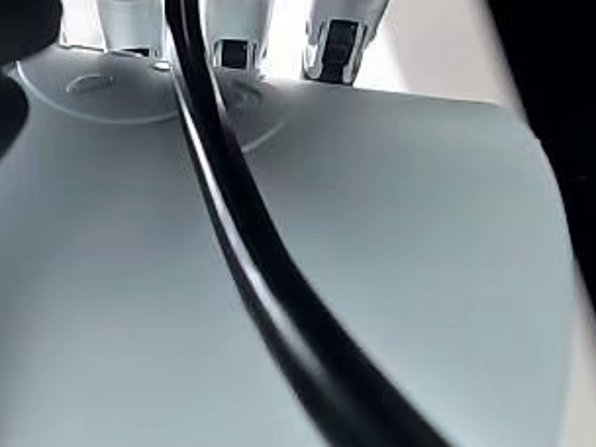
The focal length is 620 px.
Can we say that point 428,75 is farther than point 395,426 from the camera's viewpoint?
Yes

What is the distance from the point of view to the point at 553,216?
121mm

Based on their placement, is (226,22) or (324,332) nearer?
(324,332)

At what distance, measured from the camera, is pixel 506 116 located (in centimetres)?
13.0

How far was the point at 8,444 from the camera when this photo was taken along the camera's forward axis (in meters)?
0.095

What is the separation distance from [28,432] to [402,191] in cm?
7.5

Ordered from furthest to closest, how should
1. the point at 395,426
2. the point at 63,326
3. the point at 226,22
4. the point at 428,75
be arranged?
the point at 428,75 > the point at 226,22 > the point at 63,326 > the point at 395,426

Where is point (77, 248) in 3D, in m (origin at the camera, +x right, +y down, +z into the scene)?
(-0.037, 0.004, 0.101)

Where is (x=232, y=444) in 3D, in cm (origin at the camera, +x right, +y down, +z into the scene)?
(-1.1, 3.5, 10.1)

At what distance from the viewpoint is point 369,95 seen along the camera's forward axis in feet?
0.433

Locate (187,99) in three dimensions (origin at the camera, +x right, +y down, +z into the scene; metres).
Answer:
(-0.019, -0.021, 0.103)

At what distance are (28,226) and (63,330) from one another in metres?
0.019

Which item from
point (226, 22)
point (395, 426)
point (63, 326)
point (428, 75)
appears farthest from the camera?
point (428, 75)

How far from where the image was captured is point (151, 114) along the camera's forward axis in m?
0.110

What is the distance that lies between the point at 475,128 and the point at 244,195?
0.056 m

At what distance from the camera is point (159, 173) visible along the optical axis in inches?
4.24

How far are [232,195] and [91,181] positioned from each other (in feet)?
0.101

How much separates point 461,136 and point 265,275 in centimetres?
5.8

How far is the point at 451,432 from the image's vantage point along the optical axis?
4.10 inches

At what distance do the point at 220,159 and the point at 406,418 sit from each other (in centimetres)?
4.4

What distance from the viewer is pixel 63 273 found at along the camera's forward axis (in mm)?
100

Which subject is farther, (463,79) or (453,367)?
(463,79)

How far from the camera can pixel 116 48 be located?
143 millimetres
